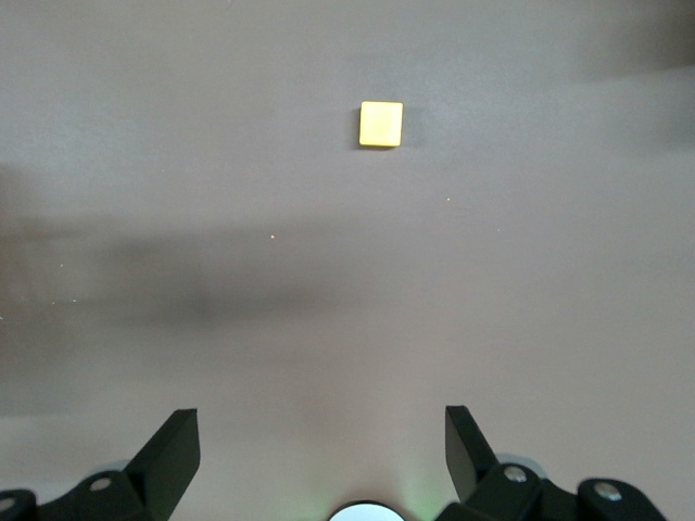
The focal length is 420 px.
The point at [386, 475] is how far from the camera? -> 67.6 centimeters
Where in the image do you see the block, and how far from the camera (in cm)? -> [381, 124], 50.7 centimeters
How far does the camera sit from the point at [616, 38]? -> 51.6 centimeters
